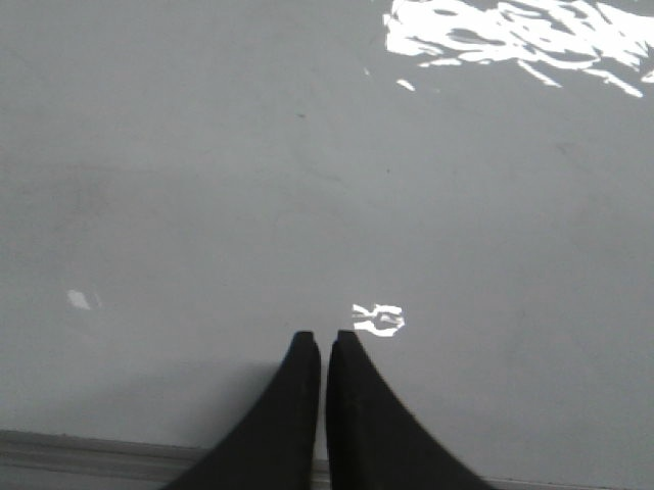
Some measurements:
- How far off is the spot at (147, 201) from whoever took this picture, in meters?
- 0.150 m.
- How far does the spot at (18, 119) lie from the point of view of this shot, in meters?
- I'd say 0.152 m.
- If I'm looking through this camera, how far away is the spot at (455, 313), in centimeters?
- About 14.6 cm.
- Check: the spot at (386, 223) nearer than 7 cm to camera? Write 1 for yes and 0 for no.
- 0
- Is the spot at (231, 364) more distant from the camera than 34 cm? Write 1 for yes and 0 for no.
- 0
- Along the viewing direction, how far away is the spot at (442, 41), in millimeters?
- The camera is 156 mm from the spot at (442, 41).
